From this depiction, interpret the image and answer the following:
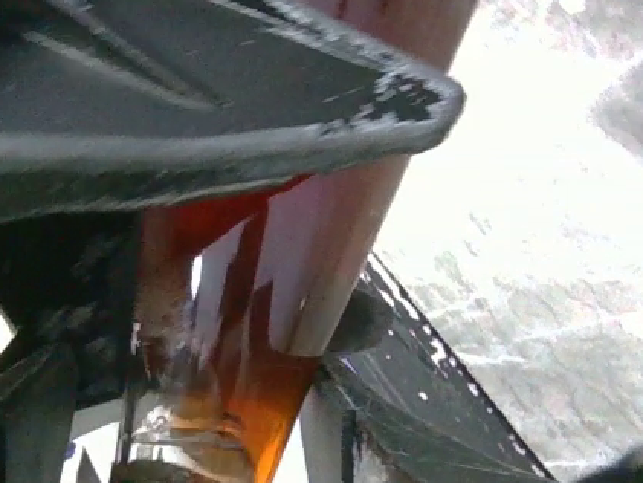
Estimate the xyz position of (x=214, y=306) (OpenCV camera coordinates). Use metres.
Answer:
(-0.020, 0.012, 0.119)

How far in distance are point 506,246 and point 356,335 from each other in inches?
5.14

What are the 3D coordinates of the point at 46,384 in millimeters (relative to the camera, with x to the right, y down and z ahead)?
(-52, 27, 117)

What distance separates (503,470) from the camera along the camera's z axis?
7.9 cm

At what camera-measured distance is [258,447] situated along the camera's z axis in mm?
124

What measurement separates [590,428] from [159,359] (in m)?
0.192

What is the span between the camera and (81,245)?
160mm

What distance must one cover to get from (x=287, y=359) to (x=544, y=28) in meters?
0.165

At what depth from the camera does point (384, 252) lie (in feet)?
1.033

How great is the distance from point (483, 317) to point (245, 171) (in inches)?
8.21

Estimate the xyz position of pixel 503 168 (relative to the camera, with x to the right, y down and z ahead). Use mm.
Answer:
(65, -26, 260)

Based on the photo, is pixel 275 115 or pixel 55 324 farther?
pixel 55 324

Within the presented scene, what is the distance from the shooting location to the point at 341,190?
0.380ft

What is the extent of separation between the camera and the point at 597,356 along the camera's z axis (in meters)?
0.250

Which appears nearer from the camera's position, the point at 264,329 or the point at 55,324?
the point at 264,329

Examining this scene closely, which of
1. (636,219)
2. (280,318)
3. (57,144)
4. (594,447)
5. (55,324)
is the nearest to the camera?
(57,144)

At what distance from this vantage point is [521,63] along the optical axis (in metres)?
0.245

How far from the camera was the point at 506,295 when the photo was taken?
10.69 inches

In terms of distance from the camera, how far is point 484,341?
28.5 centimetres

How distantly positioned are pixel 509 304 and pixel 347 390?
0.175m

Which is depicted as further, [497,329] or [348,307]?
[497,329]

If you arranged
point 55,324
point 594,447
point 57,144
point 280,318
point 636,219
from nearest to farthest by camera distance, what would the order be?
point 57,144, point 280,318, point 55,324, point 636,219, point 594,447

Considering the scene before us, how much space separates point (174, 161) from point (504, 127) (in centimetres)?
19.0
